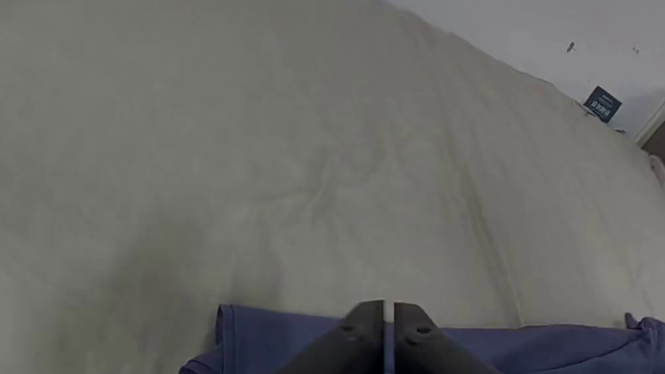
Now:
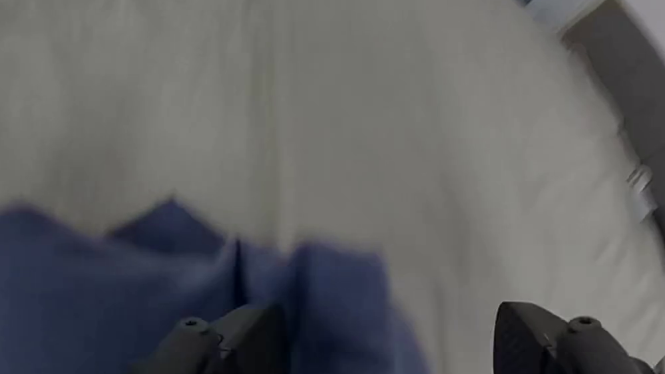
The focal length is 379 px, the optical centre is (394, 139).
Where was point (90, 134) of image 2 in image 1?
[420, 247]
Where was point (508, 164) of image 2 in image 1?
[616, 258]
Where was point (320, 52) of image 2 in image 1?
[502, 195]
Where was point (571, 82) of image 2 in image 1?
[654, 188]
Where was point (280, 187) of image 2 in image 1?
[507, 274]
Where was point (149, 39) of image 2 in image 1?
[426, 193]
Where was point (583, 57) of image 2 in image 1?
[661, 165]
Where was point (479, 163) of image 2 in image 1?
[599, 259]
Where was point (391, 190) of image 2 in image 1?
[556, 275]
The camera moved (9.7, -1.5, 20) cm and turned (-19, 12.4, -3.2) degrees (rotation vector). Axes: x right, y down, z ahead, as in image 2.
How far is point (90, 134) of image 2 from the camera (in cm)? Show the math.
Match in image 1: (420, 247)
Lens distortion: too large to triangulate
Depth by eye: about 14.8 cm
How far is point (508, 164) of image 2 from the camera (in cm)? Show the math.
Match in image 1: (616, 258)
Lens distortion: too large to triangulate
Depth by eye: about 45.9 cm
